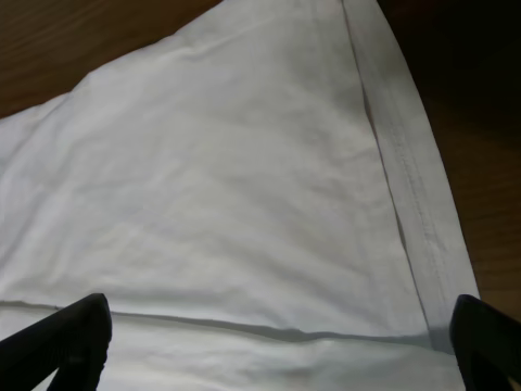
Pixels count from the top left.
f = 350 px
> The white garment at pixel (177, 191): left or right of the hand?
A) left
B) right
A
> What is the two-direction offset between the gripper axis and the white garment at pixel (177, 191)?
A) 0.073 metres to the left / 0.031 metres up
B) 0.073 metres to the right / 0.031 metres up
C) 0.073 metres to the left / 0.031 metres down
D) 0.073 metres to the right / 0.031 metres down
C
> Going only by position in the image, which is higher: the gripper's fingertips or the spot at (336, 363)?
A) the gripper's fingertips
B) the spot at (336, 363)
A
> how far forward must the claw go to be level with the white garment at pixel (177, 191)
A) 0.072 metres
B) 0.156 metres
B
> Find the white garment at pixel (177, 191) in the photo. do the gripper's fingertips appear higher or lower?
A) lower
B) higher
A
